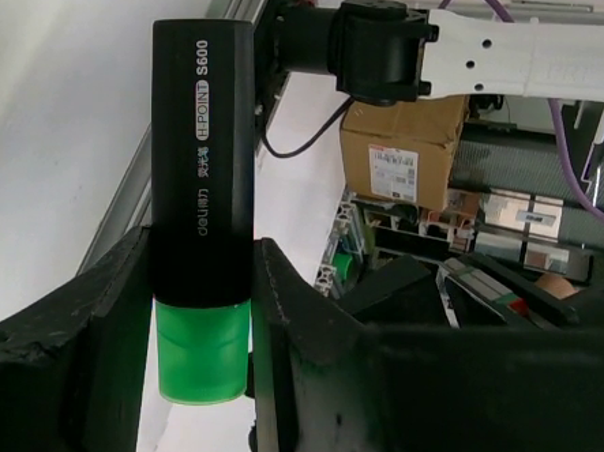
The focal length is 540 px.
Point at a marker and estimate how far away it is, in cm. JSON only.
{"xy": [203, 56], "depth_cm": 12.5}
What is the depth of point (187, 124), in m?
0.128
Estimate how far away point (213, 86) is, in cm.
12.7
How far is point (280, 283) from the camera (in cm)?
10.2
